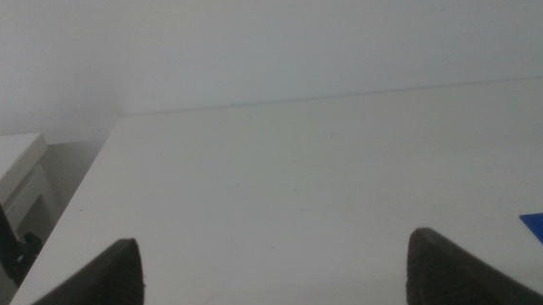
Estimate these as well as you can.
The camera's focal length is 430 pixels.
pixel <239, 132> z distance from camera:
57.6 cm
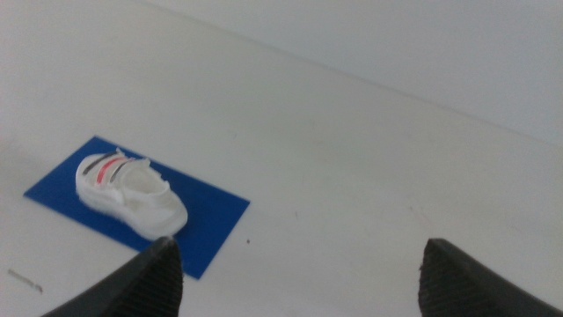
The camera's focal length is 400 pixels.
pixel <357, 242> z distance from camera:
39.5 cm
